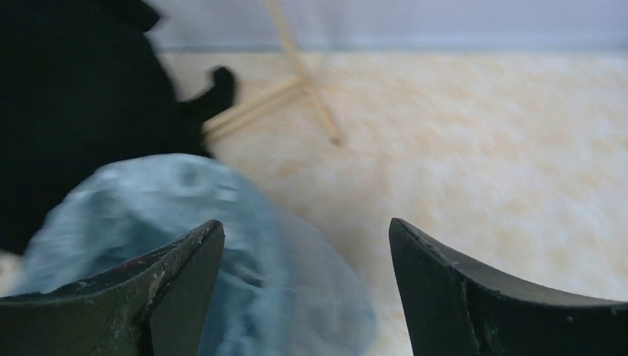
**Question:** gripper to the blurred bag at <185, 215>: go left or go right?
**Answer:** Left

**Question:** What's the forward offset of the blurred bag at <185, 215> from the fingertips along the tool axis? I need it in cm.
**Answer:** 7.2 cm

